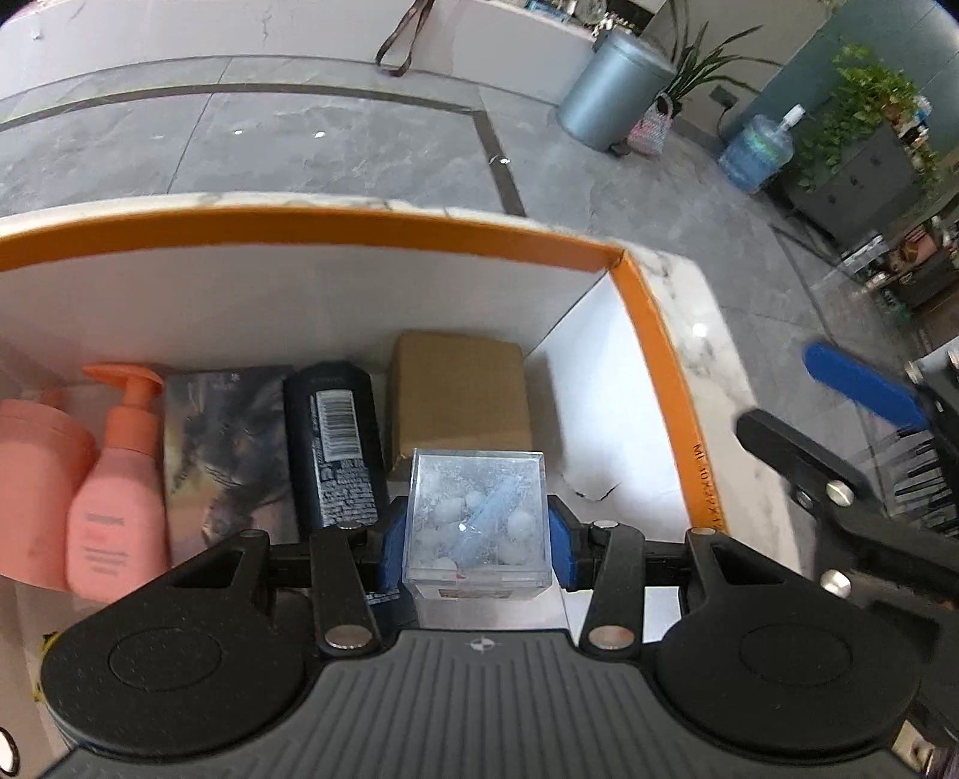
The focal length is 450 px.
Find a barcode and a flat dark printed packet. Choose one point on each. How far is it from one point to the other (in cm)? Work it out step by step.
Barcode: pixel (336, 444), depth ≈ 17.5 cm
Flat dark printed packet: pixel (225, 456), depth ≈ 16.2 cm
Gap in the image plane ≈ 4.6 cm
Depth gap = 17.5 - 16.2 = 1.3 cm
Distance = sqrt(gap in the image plane^2 + depth gap^2) = sqrt(4.6^2 + 1.3^2) = 4.8 cm
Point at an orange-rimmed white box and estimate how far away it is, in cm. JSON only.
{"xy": [654, 336], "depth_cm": 16.0}
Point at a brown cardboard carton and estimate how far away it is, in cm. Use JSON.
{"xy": [459, 402], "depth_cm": 18.9}
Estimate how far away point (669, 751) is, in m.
0.04
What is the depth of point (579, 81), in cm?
115.0
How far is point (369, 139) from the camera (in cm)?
88.8
